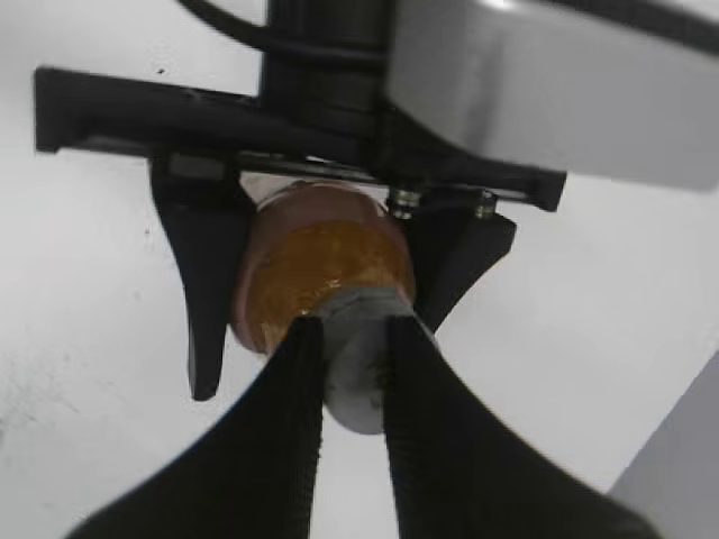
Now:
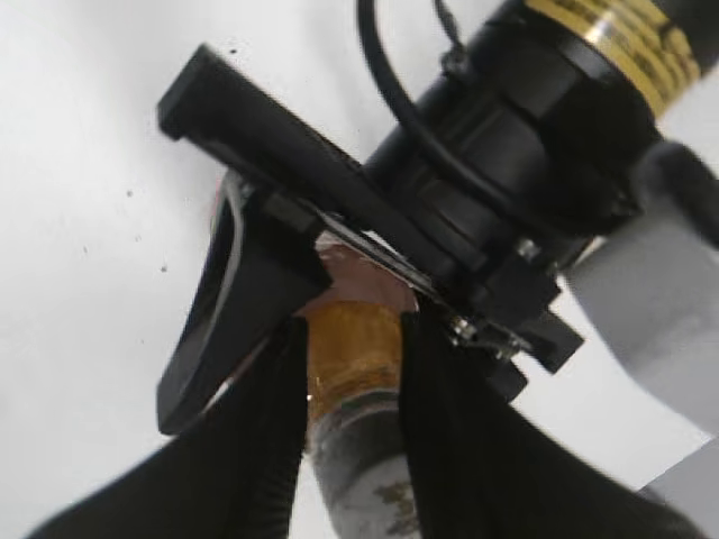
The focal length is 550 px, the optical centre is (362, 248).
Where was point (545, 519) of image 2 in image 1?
on the gripper
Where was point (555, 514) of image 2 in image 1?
on the gripper
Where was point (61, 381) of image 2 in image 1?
[151, 408]
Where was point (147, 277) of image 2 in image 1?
hidden
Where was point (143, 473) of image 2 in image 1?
on the gripper
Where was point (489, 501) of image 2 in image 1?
on the gripper
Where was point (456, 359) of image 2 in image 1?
on the gripper
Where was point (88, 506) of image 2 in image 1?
on the gripper
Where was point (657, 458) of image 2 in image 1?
out of view
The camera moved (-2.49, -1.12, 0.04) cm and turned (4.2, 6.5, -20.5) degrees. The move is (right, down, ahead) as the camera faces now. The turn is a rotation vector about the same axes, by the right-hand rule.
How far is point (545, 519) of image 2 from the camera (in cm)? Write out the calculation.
Same point in image 1: it moves with the camera, so can't triangulate
Estimated depth: about 5.7 cm
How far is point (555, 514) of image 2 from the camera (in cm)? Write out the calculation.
Same point in image 1: it moves with the camera, so can't triangulate
Estimated depth: about 5.8 cm
